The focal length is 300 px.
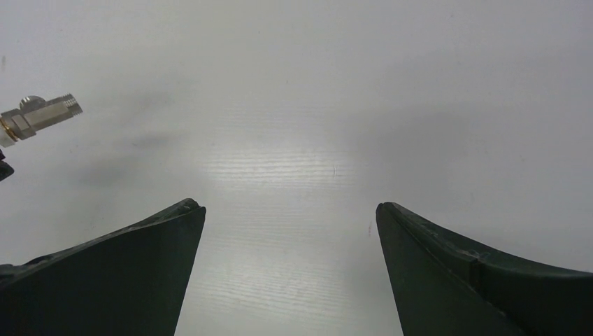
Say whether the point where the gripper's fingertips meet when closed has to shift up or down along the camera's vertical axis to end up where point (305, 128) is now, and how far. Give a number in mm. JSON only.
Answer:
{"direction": "up", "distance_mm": 63}

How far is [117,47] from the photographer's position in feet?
1.358

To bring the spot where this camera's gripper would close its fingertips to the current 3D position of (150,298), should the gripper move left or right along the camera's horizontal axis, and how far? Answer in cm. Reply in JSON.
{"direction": "left", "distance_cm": 4.3}

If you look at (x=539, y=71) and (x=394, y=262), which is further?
(x=539, y=71)

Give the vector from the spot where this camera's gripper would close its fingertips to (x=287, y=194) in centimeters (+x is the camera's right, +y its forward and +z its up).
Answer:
(-0.6, 19.6, -1.4)

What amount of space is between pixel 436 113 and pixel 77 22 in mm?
505

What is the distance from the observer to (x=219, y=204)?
35.9 cm

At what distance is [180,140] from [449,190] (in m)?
0.318

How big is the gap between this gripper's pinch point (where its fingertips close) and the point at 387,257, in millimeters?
52

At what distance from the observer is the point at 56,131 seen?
416 millimetres

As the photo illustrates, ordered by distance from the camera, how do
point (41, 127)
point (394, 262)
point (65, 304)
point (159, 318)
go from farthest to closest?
1. point (41, 127)
2. point (394, 262)
3. point (159, 318)
4. point (65, 304)

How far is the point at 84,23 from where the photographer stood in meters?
0.430

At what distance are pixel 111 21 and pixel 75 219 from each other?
27.8 cm

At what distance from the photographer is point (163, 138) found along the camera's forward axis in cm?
38.3

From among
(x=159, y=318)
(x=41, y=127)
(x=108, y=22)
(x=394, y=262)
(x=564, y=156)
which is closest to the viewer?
(x=159, y=318)

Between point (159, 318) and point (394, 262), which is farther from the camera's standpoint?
point (394, 262)

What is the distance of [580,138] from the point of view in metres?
0.298

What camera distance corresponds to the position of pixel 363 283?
318 mm

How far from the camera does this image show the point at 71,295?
61mm

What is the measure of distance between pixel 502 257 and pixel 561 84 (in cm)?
33.7

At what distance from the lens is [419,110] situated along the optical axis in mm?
330

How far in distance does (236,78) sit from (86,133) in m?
0.223

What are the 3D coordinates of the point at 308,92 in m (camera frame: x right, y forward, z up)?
(0.017, 0.355, 0.087)

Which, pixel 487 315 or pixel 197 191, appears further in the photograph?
pixel 197 191

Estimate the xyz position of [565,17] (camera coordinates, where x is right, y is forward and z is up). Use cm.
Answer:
(28.4, 31.4, 15.6)

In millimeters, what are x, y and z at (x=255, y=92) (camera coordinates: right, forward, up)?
(-47, 368, 91)

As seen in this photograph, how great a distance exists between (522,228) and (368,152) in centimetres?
16.8
